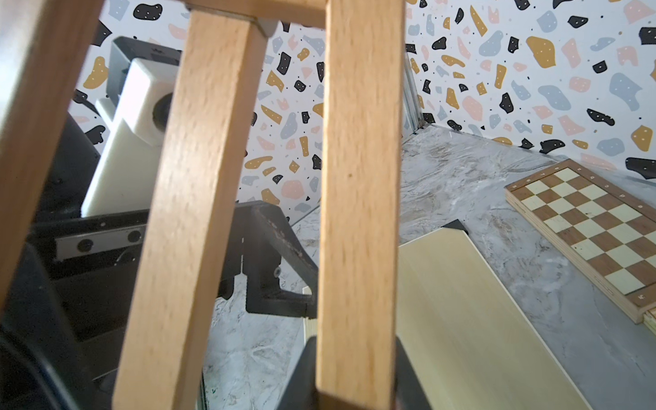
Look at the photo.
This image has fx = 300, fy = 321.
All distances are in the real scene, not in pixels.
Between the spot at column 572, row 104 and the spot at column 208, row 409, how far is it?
29.3 inches
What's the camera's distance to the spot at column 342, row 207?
2.7 inches
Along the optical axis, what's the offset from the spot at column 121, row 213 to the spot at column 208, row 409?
12.6 inches
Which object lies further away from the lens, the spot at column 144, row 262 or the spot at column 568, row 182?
the spot at column 568, row 182
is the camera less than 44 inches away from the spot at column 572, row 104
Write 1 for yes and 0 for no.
1
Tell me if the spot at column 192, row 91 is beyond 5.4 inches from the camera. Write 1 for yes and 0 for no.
0
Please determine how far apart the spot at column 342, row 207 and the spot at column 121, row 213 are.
5.7 inches
